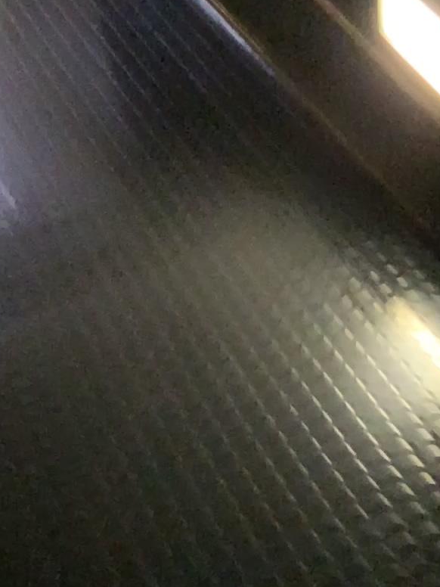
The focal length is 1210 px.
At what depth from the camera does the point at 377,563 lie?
4.86 ft

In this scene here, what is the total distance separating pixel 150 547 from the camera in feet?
5.06

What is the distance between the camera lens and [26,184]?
7.23ft

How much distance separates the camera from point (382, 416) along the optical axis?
65.7 inches

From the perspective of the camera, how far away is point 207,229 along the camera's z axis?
80.0 inches

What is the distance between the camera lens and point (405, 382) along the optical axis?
1.71 m

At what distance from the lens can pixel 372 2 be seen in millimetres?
1905

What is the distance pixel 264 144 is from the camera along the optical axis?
2.20 metres

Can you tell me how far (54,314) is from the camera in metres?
1.92
